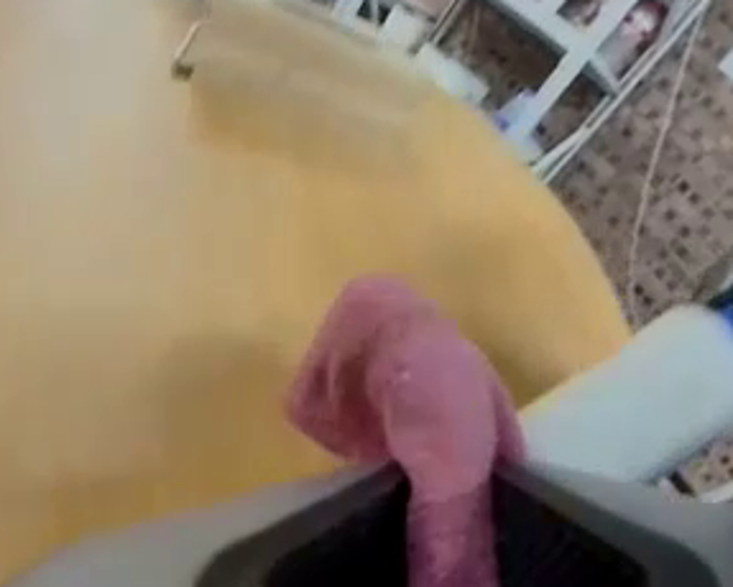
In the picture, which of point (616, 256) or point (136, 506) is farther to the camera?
point (616, 256)

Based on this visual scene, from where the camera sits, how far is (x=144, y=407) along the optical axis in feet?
0.532

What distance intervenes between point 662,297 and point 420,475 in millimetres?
1678

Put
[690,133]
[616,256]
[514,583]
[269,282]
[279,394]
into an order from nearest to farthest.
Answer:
1. [514,583]
2. [279,394]
3. [269,282]
4. [690,133]
5. [616,256]

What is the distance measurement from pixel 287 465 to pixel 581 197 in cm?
165.4

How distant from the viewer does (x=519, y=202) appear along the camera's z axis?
0.517 meters

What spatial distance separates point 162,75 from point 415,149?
0.952ft

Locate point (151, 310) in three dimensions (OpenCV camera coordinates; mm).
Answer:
(-110, 9, 190)

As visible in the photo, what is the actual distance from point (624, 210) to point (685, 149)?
1.142ft

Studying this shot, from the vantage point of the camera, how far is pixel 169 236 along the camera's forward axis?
22.0cm

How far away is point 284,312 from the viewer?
8.97 inches

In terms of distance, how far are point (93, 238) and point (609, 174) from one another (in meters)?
1.671

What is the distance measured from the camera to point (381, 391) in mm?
105

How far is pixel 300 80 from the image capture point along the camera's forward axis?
1.125 feet

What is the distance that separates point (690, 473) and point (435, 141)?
2000mm

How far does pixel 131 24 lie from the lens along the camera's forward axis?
0.335m

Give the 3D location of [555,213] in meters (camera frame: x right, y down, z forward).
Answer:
(0.310, -0.133, 0.575)

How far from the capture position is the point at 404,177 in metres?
0.397

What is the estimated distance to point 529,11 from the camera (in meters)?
0.869

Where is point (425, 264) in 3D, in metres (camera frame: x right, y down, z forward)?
(0.049, -0.025, 0.318)

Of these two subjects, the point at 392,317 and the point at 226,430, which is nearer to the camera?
the point at 392,317

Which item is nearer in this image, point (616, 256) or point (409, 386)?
point (409, 386)

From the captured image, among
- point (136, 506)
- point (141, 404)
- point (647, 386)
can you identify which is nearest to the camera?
point (647, 386)
